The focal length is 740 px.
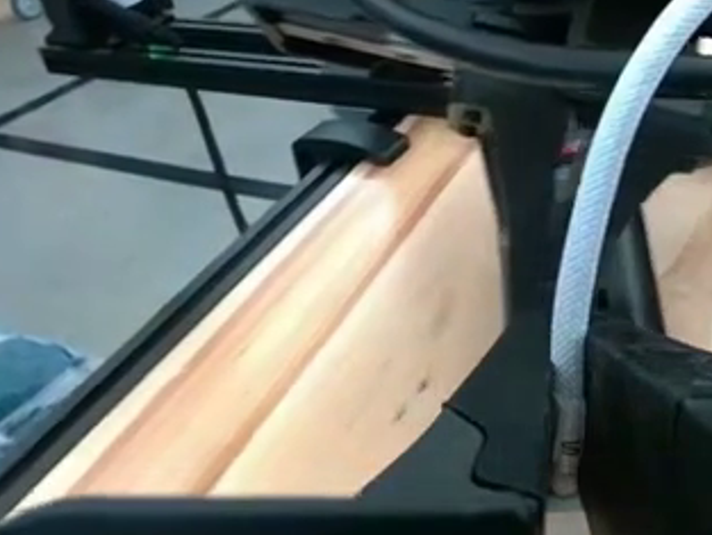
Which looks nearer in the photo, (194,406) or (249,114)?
(194,406)

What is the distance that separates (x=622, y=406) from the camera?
77 millimetres

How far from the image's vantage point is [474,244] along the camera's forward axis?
315 mm

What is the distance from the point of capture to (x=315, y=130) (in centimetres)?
40.6

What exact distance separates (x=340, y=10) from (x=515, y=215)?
0.221 feet

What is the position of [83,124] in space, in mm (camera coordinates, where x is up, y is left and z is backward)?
(426, 788, -2285)

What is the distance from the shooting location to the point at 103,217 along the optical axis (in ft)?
6.013

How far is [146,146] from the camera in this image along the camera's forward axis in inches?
82.70

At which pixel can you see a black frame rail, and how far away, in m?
(221, 64), 0.479 m

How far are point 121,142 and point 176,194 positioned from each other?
1.264 ft

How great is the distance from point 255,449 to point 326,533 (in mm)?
217

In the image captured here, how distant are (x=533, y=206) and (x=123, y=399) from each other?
164 millimetres

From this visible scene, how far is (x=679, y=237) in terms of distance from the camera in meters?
0.296

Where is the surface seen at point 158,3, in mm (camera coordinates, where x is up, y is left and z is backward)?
(189, 139, -542)

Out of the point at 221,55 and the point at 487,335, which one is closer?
the point at 487,335

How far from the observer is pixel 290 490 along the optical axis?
9.07 inches

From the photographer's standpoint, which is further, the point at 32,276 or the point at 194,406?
the point at 32,276

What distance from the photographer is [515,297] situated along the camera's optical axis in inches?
7.68
